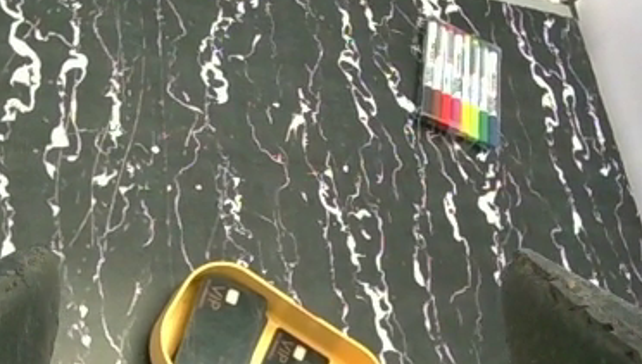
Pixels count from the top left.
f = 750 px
Query: The credit cards at (x=223, y=340) are how far from the spot at pixel (x=418, y=333)?
Result: The spot at pixel (x=418, y=333) and the credit cards at (x=223, y=340) sit about 20.4 cm from each other.
Query: For this image, determine the depth of the credit cards at (x=223, y=340).
Result: The credit cards at (x=223, y=340) appear at a camera distance of 56.6 cm.
Query: Camera distance of the spot at pixel (x=570, y=204)?
Result: From the lens, the spot at pixel (x=570, y=204) is about 86.0 cm away.
Query: Compute the norm of the vector from the spot at pixel (x=99, y=309) to the spot at pixel (x=435, y=102).
Result: Going straight from the spot at pixel (x=99, y=309) to the spot at pixel (x=435, y=102) covers 42.2 cm.
Query: Which is farther out, the spot at pixel (x=418, y=333) or the spot at pixel (x=560, y=345)?
Result: When the spot at pixel (x=418, y=333) and the spot at pixel (x=560, y=345) are compared by camera distance, the farther is the spot at pixel (x=418, y=333).
Query: At what distance from the camera does the spot at pixel (x=330, y=320) appear?
Result: The picture puts the spot at pixel (x=330, y=320) at a depth of 65.0 cm.
Query: Checking: how far is the spot at pixel (x=299, y=112) from my camera right now?
Result: The distance between the lens and the spot at pixel (x=299, y=112) is 72.6 cm.
